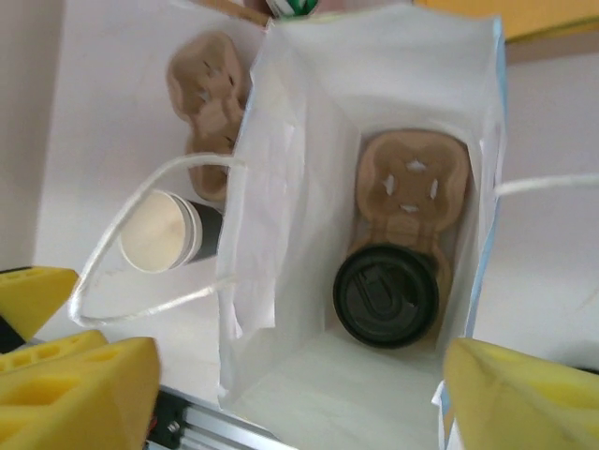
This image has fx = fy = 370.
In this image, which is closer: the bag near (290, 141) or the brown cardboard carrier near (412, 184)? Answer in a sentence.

Measured from the camera, the closer of the bag near (290, 141) and the brown cardboard carrier near (412, 184) is the bag.

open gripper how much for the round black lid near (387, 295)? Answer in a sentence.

For the round black lid near (387, 295), the width is 9cm.

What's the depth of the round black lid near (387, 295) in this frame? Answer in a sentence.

The camera sees the round black lid near (387, 295) at a depth of 30cm.

